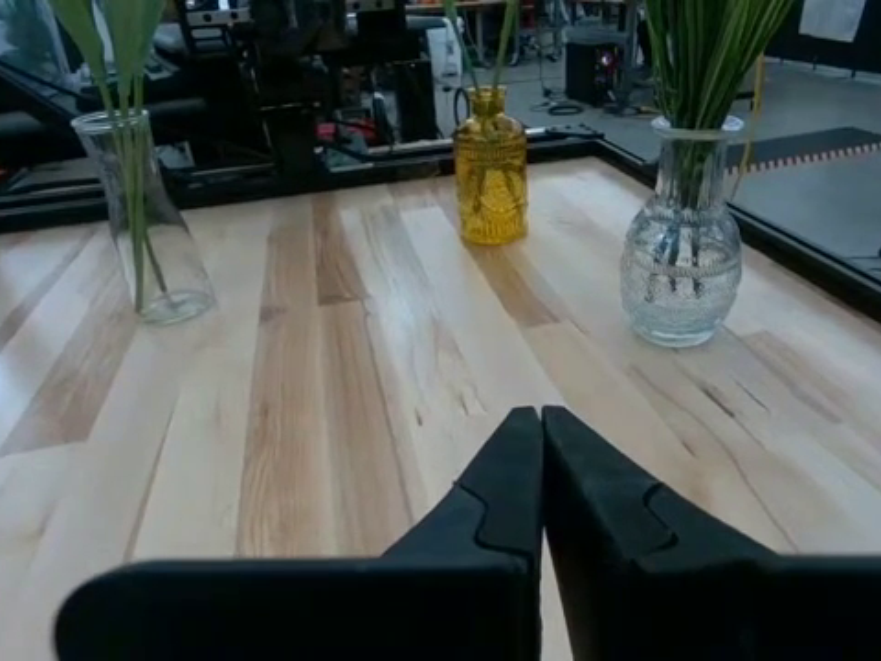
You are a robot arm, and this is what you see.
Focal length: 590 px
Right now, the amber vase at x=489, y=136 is 0.439 m from the gripper tips.
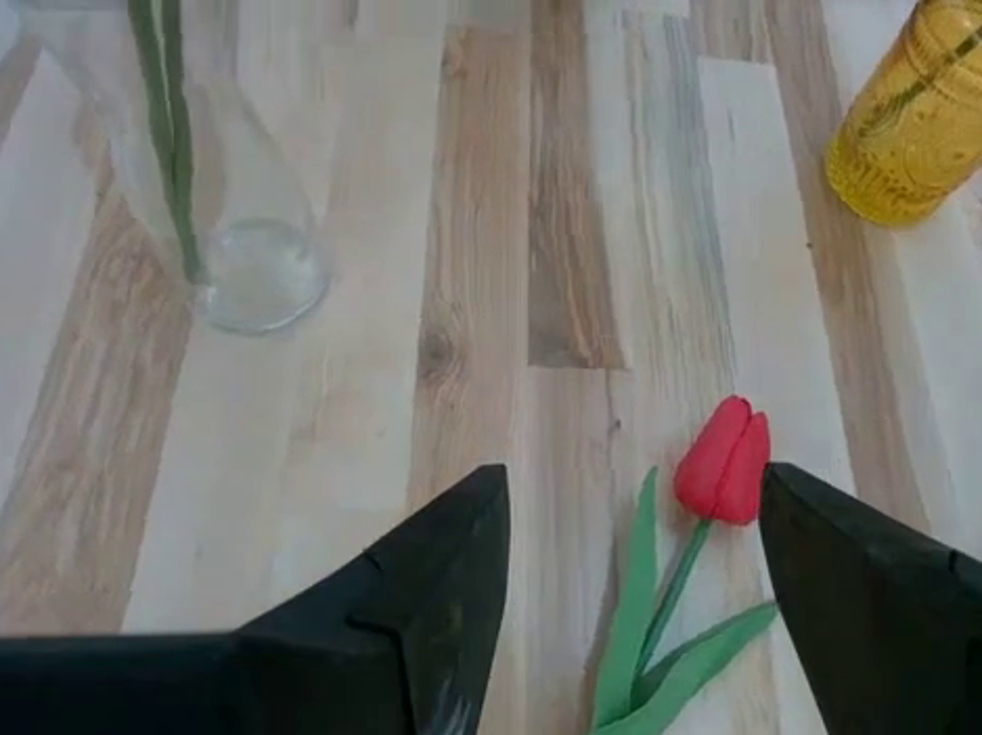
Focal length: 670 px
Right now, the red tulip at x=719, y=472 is 0.132 m from the gripper tips.
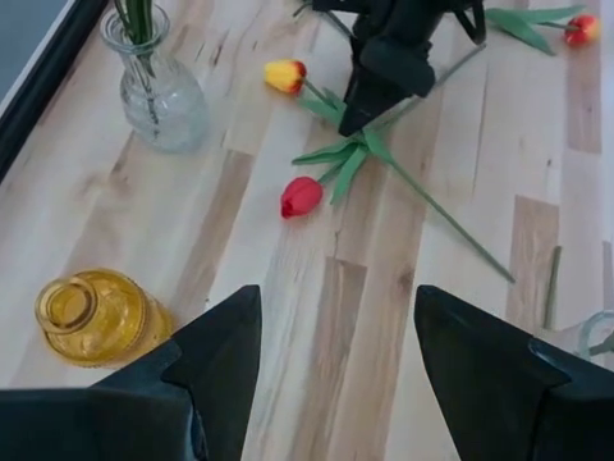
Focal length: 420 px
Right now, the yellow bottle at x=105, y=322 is 0.198 m from the gripper tips.
